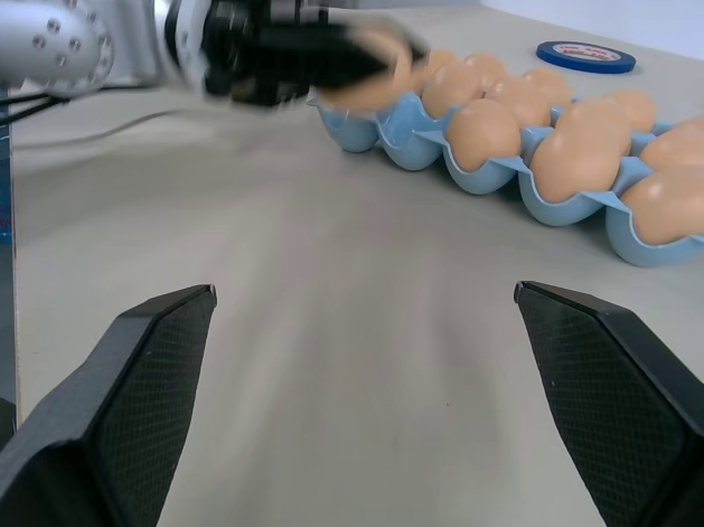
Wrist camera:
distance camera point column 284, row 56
about 19.8 cm
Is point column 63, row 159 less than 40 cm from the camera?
yes
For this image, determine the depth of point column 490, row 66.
about 31.5 cm
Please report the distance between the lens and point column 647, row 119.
about 26.8 cm
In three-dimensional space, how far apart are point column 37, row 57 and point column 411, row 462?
about 28.2 cm
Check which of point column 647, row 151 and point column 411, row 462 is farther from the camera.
point column 647, row 151
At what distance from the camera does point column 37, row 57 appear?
about 24.1 cm
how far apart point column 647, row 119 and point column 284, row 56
about 22.0 cm
